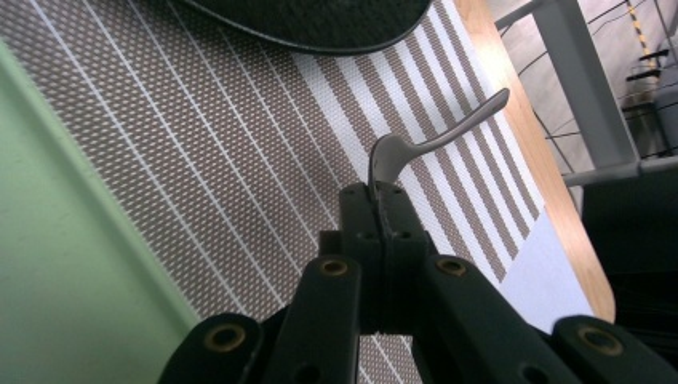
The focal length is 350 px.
Prompt: As seen in the photo, which lies farther from the camera: the point at column 223, row 188 or the metal utensil at column 475, row 117? Return JSON.
Response: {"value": "metal utensil at column 475, row 117"}

Prompt: Give me the range from the camera to the pale green tray at column 63, row 280. (Unit: cm) Return JSON.
Response: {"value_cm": 9.1}

Prompt: How far from the camera would you say the brown striped placemat at column 200, row 144 is, in cm? Return JSON.
Response: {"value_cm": 12.1}

Prompt: From where this photo was taken, how far away is the dark round plate at column 320, row 20, in cm? Return JSON.
Response: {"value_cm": 13.7}

Prompt: For the log: distance between the metal utensil at column 475, row 117 and the point at column 646, row 20, in cm? Return JSON.
Response: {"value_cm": 286.3}

Prompt: Check whether the distance from the camera to the point at column 61, row 228 is below 15 centimetres. Return JSON.
Response: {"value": true}

Prompt: If I'm looking through this camera, how far away is the point at column 416, row 55, in cm? Return JSON.
Response: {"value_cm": 19.9}

Prompt: Assess if the point at column 597, row 285 is at a larger distance from the camera than the point at column 642, row 36. Return JSON.
Response: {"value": false}

